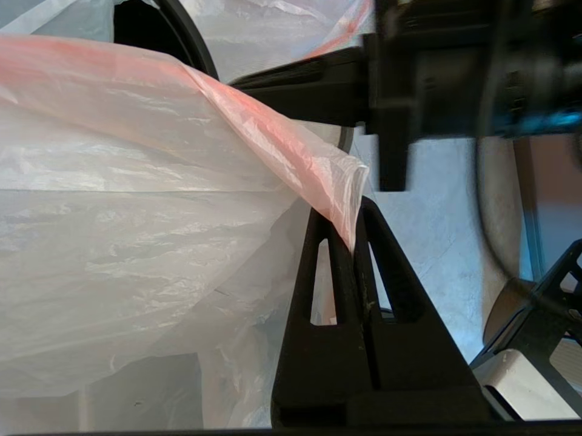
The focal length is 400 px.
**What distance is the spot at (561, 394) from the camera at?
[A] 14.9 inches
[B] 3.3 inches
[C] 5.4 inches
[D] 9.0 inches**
[A]

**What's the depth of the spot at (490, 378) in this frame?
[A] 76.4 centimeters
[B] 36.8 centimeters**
[B]

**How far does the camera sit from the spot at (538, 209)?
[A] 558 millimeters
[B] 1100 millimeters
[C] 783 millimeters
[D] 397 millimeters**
[B]

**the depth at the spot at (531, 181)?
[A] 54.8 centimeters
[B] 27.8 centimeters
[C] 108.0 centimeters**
[C]

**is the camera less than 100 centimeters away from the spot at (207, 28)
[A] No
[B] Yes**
[B]

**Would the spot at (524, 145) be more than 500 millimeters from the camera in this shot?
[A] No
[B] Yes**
[B]

